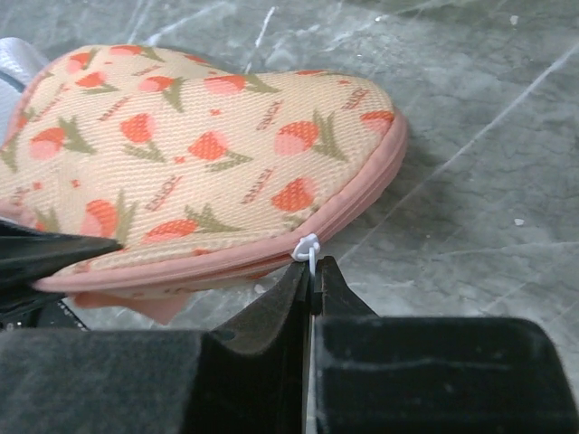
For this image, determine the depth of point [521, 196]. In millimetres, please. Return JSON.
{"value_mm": 192}
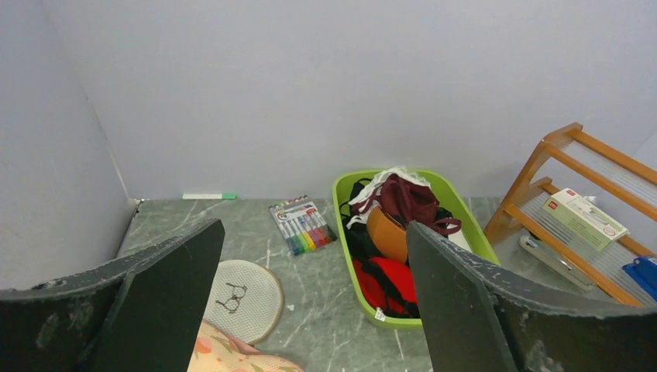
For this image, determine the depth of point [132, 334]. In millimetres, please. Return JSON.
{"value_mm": 81}
